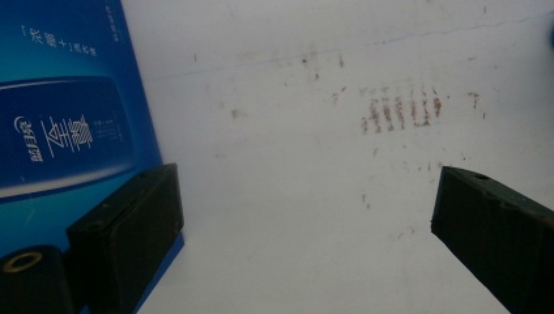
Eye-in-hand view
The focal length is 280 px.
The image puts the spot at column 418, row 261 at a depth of 28.5 cm.
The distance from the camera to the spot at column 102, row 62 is 19.5 cm.
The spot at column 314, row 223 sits 27.7 cm from the camera.
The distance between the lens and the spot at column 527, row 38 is 23.9 cm.
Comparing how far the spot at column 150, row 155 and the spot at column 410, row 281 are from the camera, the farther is the spot at column 410, row 281.
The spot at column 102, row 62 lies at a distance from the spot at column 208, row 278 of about 21.9 cm.
